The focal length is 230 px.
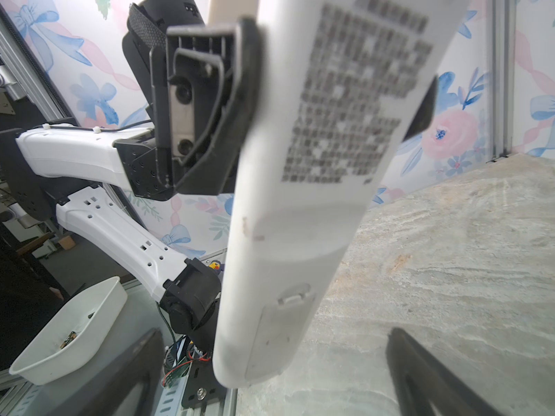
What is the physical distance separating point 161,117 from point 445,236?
503mm

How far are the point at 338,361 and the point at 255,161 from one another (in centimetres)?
34.5

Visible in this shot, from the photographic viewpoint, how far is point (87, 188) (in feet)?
1.083

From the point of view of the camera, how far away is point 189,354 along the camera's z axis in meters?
0.410

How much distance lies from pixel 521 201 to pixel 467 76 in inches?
12.66

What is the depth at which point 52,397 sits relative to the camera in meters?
0.455

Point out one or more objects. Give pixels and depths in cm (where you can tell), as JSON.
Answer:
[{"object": "white tray", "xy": [68, 342]}, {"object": "battery cover", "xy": [277, 335], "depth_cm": 10.8}]

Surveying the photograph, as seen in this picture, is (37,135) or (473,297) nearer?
(37,135)

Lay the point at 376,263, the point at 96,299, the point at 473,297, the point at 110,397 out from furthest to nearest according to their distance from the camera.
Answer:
the point at 96,299
the point at 376,263
the point at 473,297
the point at 110,397

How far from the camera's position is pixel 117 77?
0.537 meters

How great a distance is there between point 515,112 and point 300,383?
2.470 feet

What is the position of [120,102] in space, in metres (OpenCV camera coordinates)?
(-0.377, -0.238, 0.558)

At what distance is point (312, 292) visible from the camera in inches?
3.89

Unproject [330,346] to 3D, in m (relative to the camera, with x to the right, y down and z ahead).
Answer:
(0.077, 0.191, 0.342)

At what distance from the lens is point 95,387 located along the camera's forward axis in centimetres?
6.5

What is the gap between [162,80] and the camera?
0.094m

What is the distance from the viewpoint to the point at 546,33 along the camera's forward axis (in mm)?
472

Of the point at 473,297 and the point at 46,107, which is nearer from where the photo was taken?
the point at 473,297
